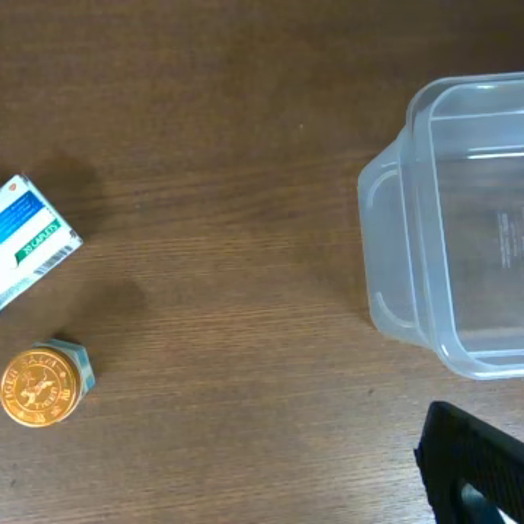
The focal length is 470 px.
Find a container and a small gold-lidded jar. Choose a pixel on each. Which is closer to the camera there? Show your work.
Container: pixel (513, 252), depth ≈ 30.4 cm
Small gold-lidded jar: pixel (47, 380), depth ≈ 23.5 cm
Compare the depths: 23.5 < 30.4
Answer: small gold-lidded jar
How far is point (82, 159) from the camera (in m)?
0.30
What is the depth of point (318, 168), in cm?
30.4
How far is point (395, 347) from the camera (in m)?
0.30
